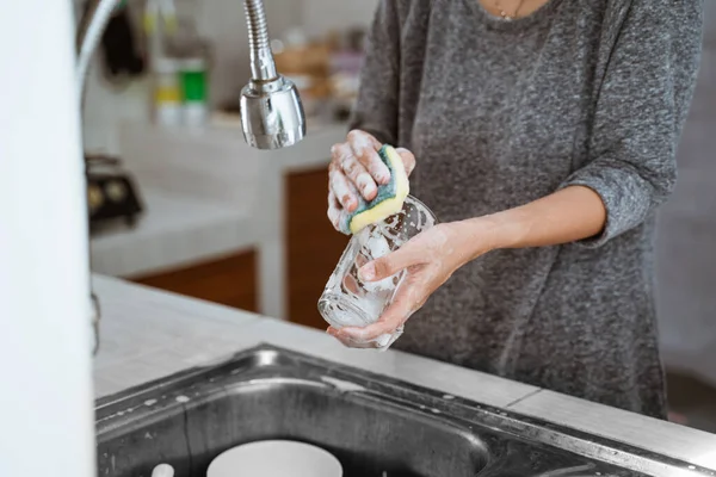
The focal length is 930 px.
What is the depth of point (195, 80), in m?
3.20
